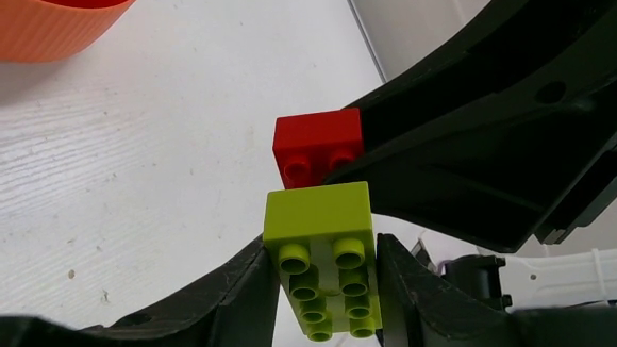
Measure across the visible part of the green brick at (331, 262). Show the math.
Actual size ~ 2.9 cm
Endpoints: (278, 268), (374, 258)
Size in pixels = sqrt((374 - 278)**2 + (268 - 258)**2) = 97 px
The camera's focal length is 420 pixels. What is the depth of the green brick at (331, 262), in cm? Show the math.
Distance = focal length * actual size / size in pixels = 420 * 2.9 / 97 = 12.6 cm
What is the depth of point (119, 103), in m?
0.336
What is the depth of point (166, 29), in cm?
39.2
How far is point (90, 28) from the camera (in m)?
0.255
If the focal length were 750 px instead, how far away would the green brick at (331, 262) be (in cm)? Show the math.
Distance = focal length * actual size / size in pixels = 750 * 2.9 / 97 = 22.4 cm
